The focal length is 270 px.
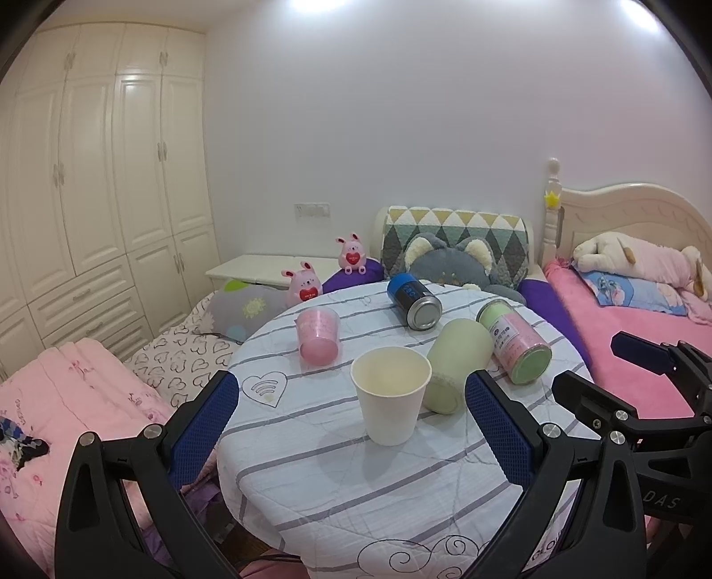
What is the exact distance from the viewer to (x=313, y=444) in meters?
0.251

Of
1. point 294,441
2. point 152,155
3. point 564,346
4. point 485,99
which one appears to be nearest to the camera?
point 294,441

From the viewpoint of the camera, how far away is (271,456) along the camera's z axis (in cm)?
23.5

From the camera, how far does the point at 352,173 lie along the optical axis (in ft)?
4.434

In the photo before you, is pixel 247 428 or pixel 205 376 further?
pixel 205 376

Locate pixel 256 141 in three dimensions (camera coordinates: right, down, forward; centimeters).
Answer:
(-60.0, -97.2, 149.3)

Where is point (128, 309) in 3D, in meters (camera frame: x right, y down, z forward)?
(-1.443, 0.105, 1.356)

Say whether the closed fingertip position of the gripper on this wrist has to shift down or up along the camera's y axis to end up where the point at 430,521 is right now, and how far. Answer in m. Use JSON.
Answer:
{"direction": "down", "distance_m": 0.154}

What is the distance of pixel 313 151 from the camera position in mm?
1382

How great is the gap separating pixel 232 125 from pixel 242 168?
1.113 feet

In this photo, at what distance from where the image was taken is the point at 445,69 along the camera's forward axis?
91.7cm

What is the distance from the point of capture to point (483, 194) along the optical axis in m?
1.122

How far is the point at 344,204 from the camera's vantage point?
1446 mm

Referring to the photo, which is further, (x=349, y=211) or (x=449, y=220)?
(x=349, y=211)

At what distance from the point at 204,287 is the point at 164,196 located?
0.774 metres

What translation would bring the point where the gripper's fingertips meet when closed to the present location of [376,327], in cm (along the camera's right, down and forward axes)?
(4.5, 2.2, 32.9)

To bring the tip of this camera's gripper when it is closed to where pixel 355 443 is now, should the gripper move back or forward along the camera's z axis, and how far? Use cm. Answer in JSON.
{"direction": "forward", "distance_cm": 12.0}

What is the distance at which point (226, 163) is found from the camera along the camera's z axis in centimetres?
164.7

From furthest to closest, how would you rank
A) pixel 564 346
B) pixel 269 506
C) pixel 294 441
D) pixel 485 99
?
pixel 485 99
pixel 564 346
pixel 294 441
pixel 269 506

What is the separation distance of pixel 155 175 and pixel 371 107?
1.447 metres

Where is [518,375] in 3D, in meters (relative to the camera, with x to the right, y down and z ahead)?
(0.211, 0.103, 0.285)

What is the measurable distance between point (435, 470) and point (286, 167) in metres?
1.637

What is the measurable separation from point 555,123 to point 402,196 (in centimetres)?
89.2

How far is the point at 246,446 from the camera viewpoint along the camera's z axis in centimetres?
24.6

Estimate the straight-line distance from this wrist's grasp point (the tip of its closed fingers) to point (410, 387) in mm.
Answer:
147

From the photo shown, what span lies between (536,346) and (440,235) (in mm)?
907

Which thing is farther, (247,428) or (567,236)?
(567,236)
